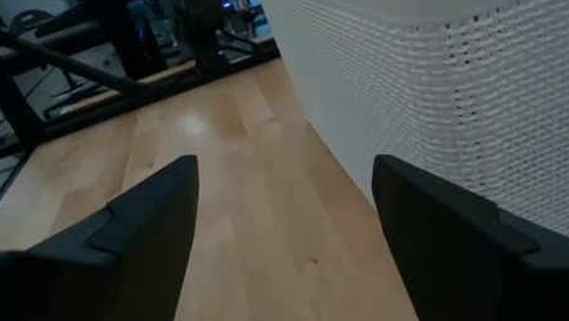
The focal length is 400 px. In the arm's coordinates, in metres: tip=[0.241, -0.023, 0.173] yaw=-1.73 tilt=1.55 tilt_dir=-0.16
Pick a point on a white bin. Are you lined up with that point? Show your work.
White bin: pixel (460, 46)
Where the gripper would land, going straight down: below the image
Offset right in the image ≈ 0.081 m
Offset up in the image ≈ 0.070 m
Image right, in the arm's axes = (cos(yaw), sin(yaw)) = (cos(-1.73), sin(-1.73)) = (-0.159, -0.987)
Image up, in the arm's axes = (-sin(yaw), cos(yaw)) = (0.987, -0.159)
Move = offset right × image right + offset up × image up = 0.081 × (-0.159, -0.987) + 0.070 × (0.987, -0.159) = (0.056, -0.091) m
New position = tip + move = (0.241, -0.023) + (0.056, -0.091) = (0.297, -0.114) m
Length of the move = √(0.056² + (-0.091)²) = 0.107 m
Lined up (within 0.02 m)? 0.107 ≥ 0.02, so no
